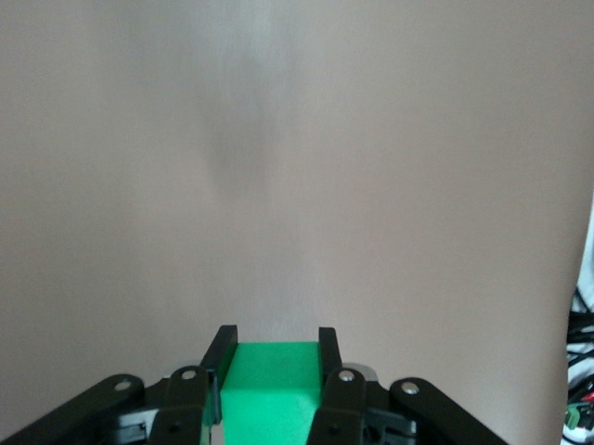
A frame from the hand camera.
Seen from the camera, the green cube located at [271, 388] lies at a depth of 12.1 cm.
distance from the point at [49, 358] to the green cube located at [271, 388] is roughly 26.7 cm
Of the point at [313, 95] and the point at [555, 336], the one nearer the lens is the point at [313, 95].
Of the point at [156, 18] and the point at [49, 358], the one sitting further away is the point at [49, 358].
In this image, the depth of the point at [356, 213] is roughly 29.6 cm.
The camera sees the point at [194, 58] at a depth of 25.8 cm.
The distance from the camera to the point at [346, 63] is 27.0 cm.
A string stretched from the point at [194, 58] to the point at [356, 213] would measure 17.0 cm.
